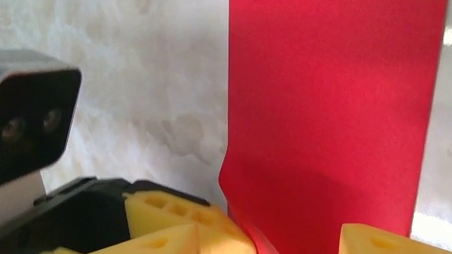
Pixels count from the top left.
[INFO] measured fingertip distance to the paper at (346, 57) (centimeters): 7.3
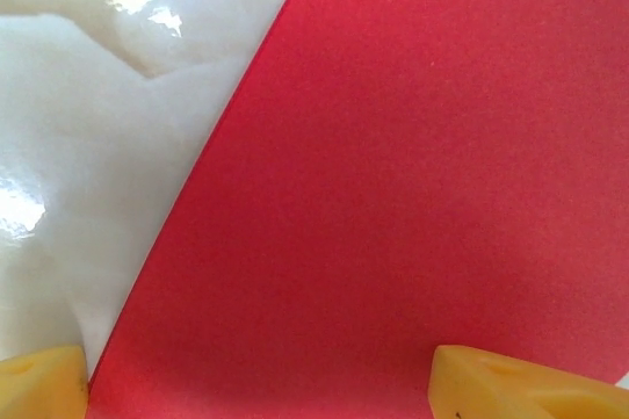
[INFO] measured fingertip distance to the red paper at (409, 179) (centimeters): 4.8
